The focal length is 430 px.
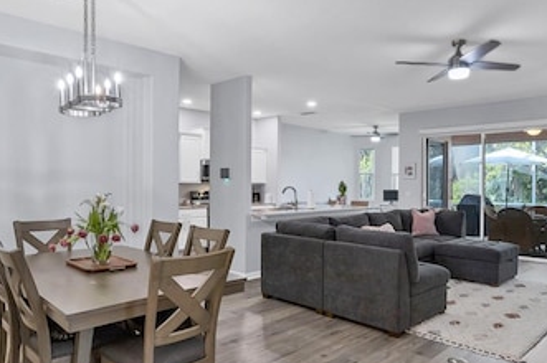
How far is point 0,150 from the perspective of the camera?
4.09m

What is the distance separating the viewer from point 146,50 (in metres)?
4.76

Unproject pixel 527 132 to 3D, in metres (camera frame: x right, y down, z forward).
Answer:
(4.35, -0.83, 7.12)

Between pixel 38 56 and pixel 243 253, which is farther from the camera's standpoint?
pixel 243 253

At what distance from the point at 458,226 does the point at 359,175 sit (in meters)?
5.55

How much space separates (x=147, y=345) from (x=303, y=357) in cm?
158

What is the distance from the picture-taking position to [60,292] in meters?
2.31

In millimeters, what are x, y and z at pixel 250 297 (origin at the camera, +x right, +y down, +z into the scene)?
(-243, 1333, 4974)

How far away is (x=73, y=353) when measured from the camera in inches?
94.3

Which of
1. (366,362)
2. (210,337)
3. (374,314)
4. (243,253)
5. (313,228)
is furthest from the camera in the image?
(243,253)

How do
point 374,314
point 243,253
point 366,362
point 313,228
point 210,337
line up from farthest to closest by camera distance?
point 243,253
point 313,228
point 374,314
point 366,362
point 210,337

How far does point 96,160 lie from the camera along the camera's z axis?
15.1 feet

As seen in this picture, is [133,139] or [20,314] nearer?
[20,314]

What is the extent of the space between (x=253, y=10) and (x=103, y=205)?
1.95 metres

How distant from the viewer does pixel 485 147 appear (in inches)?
300

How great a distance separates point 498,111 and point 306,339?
571cm

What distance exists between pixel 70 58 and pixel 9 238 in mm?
1762

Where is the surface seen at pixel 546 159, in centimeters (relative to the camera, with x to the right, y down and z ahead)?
(460, -37, 700)

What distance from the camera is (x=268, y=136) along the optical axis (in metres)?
9.31

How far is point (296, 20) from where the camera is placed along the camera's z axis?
3.82 m

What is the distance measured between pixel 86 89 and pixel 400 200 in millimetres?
6820

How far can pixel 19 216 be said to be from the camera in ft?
13.7

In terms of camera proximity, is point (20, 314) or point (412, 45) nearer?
point (20, 314)
